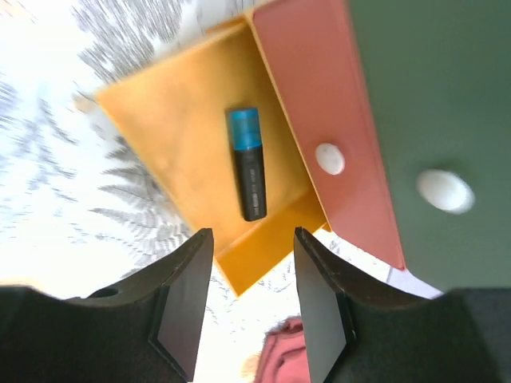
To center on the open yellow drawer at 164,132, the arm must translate left.
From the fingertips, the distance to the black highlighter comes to 14cm.
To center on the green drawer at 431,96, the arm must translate right.
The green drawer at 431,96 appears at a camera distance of 12cm.
